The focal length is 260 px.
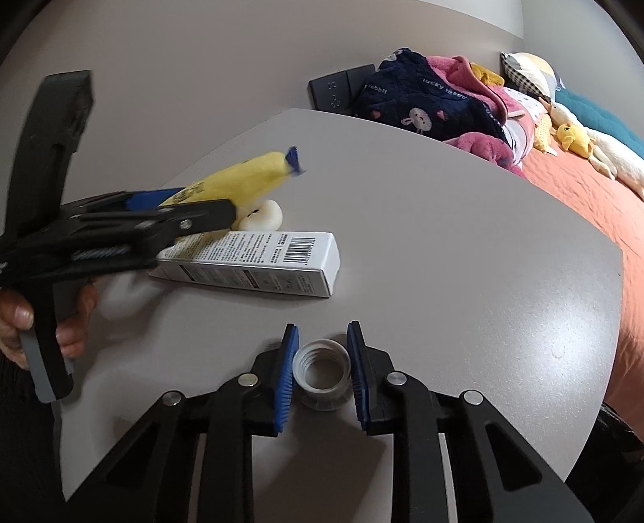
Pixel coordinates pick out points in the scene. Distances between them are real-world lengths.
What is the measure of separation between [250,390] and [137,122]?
13.63 inches

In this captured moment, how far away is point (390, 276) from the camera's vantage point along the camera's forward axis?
145 mm

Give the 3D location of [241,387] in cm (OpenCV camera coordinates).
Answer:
(-2.5, 3.9, 7.0)

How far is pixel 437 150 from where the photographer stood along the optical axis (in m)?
0.22

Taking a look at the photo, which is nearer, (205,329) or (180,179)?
(205,329)

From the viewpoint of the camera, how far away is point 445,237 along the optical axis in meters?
0.15

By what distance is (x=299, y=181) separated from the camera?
223 millimetres

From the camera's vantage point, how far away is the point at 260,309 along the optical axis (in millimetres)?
149

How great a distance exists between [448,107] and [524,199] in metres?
0.25

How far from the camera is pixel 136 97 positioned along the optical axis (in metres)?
0.20

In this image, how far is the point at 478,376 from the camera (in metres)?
0.10

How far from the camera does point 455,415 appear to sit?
0.06 m

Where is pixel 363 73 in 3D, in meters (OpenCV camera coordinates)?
(0.081, -0.376, 0.401)

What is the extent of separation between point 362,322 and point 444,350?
4.7 cm

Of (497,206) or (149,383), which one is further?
(497,206)

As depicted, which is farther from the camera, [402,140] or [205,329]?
[402,140]

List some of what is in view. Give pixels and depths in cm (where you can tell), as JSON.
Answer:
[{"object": "long white barcode box", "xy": [255, 259], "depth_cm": 13.8}, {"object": "orange cover", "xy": [591, 205]}, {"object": "grey table", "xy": [446, 259], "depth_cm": 14.4}, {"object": "small clear bottle", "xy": [322, 366]}]

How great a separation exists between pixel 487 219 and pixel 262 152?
0.817ft
